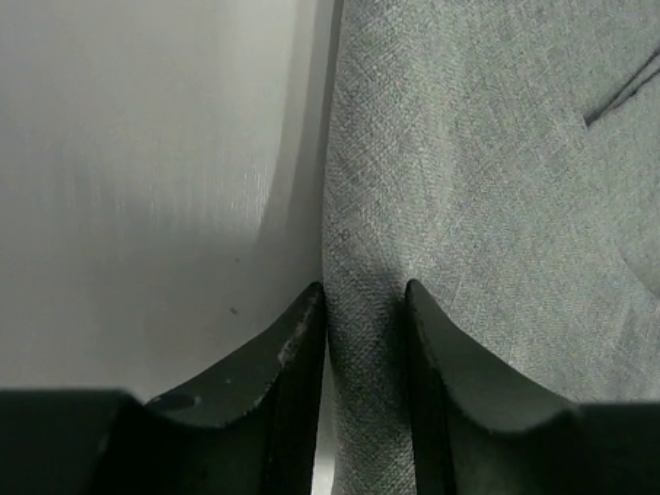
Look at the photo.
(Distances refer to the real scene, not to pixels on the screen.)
Operator: Find the distance between the point at (6, 280) and the point at (206, 187).
Robot: 4.2 cm
Operator: Along the viewing direction, how far away is the point at (251, 291)?
Robot: 14.0 cm
Operator: What's the distance to the point at (6, 280) from the camera position?
Robot: 10.9 cm
Operator: Could you check which is nearer to the camera, the point at (206, 187) or the point at (555, 347)?
Robot: The point at (206, 187)
Operator: Would you say the point at (280, 166) lies more than 6 cm from where the camera is?
Robot: Yes
Operator: Between the point at (379, 354) and the point at (484, 208), which is nearer the lens?
Robot: The point at (379, 354)
